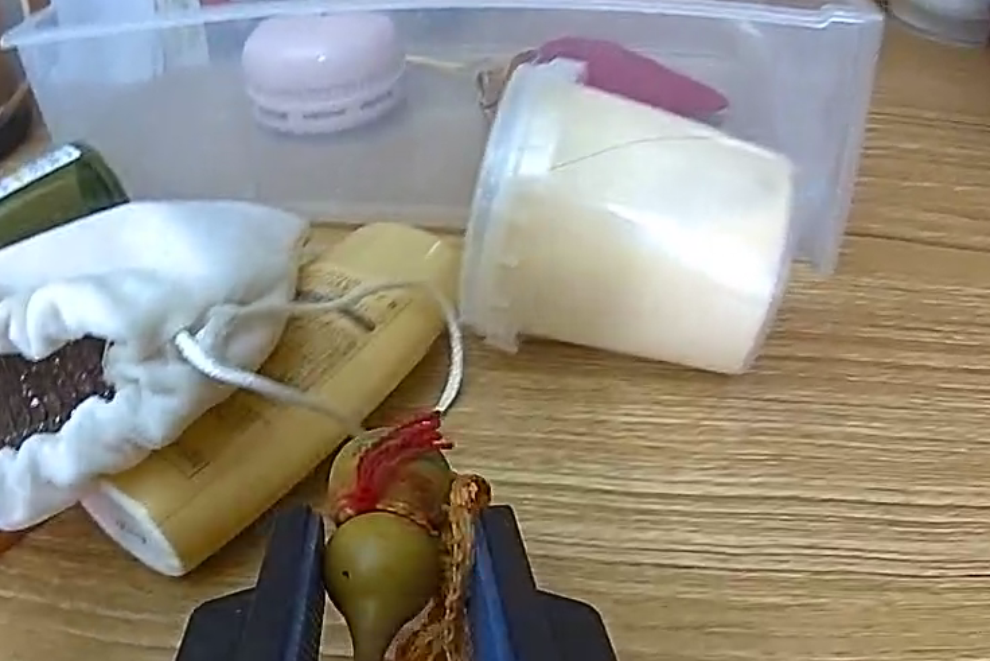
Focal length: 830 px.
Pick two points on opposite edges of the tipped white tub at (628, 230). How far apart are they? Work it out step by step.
Real size ≈ 5.4 cm
Edge pixels: (617, 353), (644, 105)
Apparent size = √((644 - 617)² + (353 - 105)²) = 249 px
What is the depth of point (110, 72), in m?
0.24
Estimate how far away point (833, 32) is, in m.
0.17
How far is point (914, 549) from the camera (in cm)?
14.3
